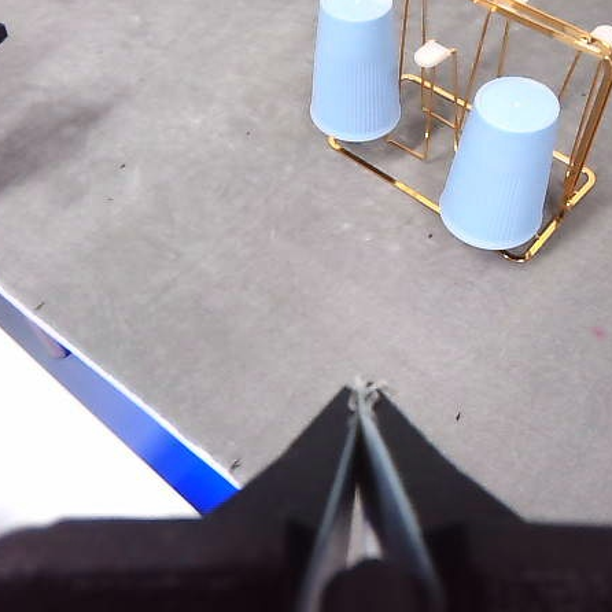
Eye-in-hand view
The overall length of the pale blue ribbed plastic cup @ [494, 194] works out to 12.5 centimeters.
A gripper closing on the pale blue ribbed plastic cup @ [494, 194] needs an opening of about 6.6 centimeters.
